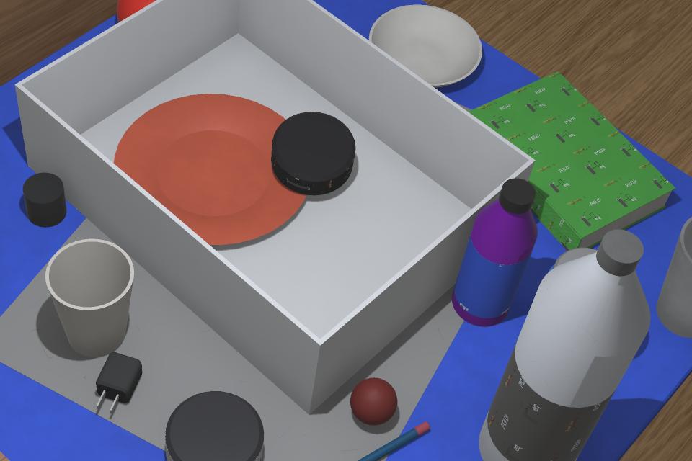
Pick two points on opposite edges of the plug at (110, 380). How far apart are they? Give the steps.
Physical span ≈ 3.4 cm
Edges: (98, 375), (133, 391)
Apparent span = √((133 − 98)² + (391 − 375)²) = 38 px
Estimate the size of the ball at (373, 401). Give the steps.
Physical span ≈ 4.2 cm
Edges: (357, 418), (390, 385)
Apparent span = √((390 − 357)² + (418 − 385)²) = 47 px
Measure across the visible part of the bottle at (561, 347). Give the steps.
Physical span ≈ 8.5 cm
Edges: (520, 331), (624, 373)
Apparent span = √((624 − 520)² + (373 − 331)²) = 112 px
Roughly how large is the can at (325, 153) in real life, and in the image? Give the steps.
Physical span ≈ 8.4 cm
Edges: (272, 153), (355, 153)
Apparent span = 355 − 272 = 83 px
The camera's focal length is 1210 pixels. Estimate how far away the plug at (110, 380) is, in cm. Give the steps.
Depth = focal length × physical span / apparent span = 1210 × 3.4 / 38 = 108.3 cm
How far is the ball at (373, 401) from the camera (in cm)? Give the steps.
Depth = focal length × physical span / apparent span = 1210 × 4.2 / 47 = 108.1 cm
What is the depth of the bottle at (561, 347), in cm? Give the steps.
Depth = focal length × physical span / apparent span = 1210 × 8.5 / 112 = 91.8 cm
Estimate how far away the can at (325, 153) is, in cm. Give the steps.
Depth = focal length × physical span / apparent span = 1210 × 8.4 / 83 = 122.5 cm
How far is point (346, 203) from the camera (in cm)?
125.4
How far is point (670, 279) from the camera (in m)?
1.163
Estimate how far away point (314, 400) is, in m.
1.090
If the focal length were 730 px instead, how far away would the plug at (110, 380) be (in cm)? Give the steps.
Depth = focal length × physical span / apparent span = 730 × 3.4 / 38 = 65.3 cm
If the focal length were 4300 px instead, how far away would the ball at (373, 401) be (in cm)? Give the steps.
Depth = focal length × physical span / apparent span = 4300 × 4.2 / 47 = 384.3 cm
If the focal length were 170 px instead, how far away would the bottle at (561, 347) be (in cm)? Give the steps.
Depth = focal length × physical span / apparent span = 170 × 8.5 / 112 = 12.9 cm
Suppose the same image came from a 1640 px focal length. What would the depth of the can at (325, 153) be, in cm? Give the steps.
Depth = focal length × physical span / apparent span = 1640 × 8.4 / 83 = 166.0 cm
